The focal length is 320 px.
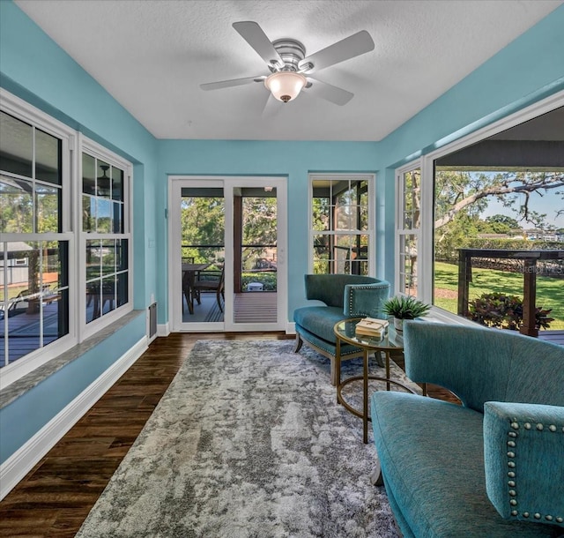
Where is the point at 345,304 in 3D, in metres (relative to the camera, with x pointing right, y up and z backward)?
(0.58, -0.33, -2.96)

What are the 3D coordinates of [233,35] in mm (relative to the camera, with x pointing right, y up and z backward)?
(-285, 1381, -1919)

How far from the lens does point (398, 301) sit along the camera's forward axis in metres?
2.32

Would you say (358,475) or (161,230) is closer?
(358,475)

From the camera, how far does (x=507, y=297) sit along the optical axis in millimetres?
2383

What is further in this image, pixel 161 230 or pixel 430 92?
pixel 161 230

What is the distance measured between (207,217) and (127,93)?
1761 millimetres

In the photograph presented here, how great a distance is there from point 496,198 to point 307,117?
186 cm

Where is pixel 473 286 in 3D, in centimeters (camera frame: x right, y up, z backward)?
(161, -14, -272)

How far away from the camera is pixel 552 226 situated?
6.66 ft

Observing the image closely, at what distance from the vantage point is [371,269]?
4324 millimetres

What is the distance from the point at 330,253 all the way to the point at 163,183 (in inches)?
91.2

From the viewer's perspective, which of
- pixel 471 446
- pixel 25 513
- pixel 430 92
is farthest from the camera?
pixel 430 92

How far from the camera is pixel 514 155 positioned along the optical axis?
89.5 inches

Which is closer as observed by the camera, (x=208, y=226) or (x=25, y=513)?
(x=25, y=513)

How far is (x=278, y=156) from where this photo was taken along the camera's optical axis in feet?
13.3

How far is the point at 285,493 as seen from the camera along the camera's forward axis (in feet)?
5.12

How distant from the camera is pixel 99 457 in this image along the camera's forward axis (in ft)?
6.08

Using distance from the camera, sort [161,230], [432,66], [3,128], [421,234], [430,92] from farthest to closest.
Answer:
[161,230] → [421,234] → [430,92] → [432,66] → [3,128]

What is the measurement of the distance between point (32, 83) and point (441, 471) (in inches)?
104

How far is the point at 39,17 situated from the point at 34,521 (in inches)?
98.8

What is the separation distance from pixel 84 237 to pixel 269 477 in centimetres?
222

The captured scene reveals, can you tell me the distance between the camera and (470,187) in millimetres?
2734
